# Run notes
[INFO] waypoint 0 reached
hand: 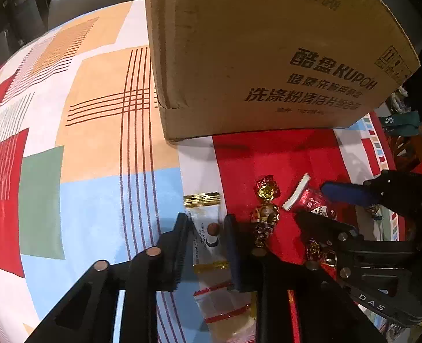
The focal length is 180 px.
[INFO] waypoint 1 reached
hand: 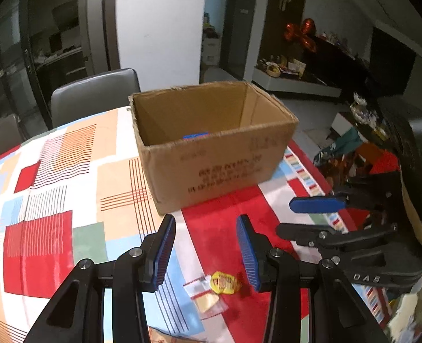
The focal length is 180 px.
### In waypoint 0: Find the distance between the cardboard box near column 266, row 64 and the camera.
3.0 inches.

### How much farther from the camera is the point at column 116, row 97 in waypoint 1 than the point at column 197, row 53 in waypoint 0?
18.3 inches.

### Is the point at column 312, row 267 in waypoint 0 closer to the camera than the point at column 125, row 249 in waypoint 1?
Yep.

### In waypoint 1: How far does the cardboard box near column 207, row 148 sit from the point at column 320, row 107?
123.3 inches.

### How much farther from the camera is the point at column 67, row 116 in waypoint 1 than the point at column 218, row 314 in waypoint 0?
14.7 inches.

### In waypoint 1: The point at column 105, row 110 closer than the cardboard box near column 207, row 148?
Nope.

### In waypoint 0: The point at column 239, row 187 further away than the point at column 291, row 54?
Yep.

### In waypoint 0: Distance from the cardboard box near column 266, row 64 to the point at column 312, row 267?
4.0 inches.

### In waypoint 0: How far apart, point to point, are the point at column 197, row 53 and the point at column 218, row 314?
6.4 inches.

